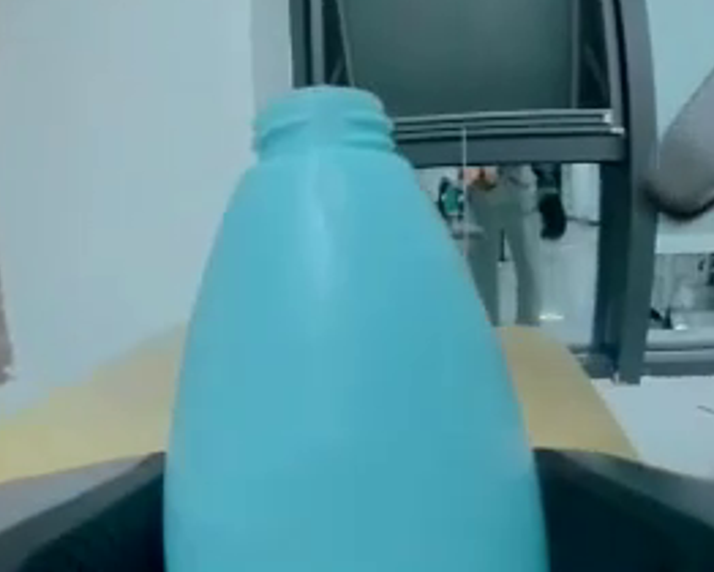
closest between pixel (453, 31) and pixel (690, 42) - pixel (690, 42)
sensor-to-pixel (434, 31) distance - 121.7 cm
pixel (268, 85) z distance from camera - 96.6 cm
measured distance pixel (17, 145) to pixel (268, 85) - 94.6 cm
